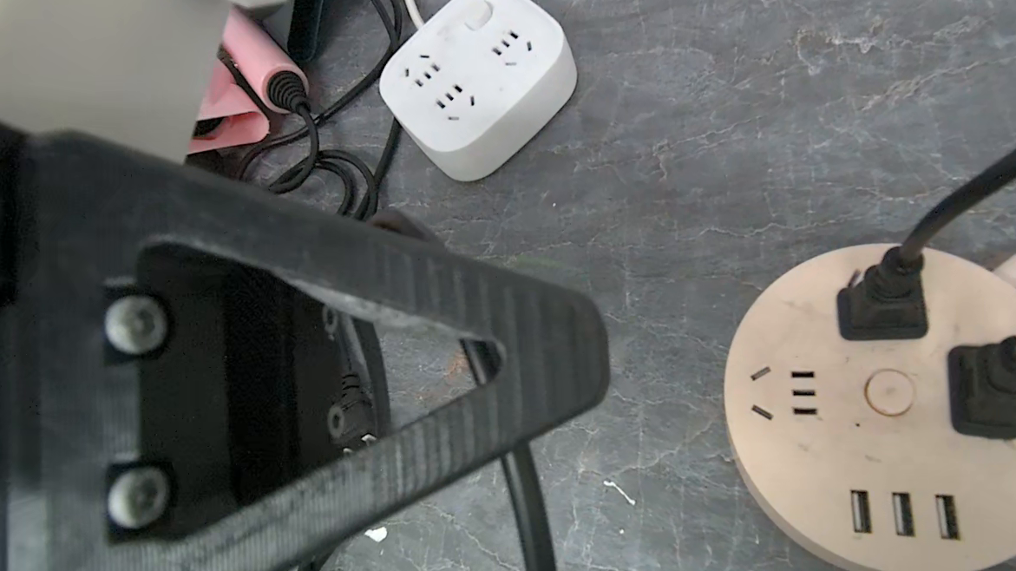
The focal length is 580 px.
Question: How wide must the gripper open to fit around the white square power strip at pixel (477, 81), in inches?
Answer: 4 in wide.

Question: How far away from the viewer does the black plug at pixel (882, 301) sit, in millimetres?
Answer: I'd estimate 189 mm.

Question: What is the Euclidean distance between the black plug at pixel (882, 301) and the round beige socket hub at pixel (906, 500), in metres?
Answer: I'd say 0.06 m.

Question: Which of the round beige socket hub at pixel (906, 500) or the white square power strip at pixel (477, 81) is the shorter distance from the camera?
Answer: It looks like the round beige socket hub is nearer.

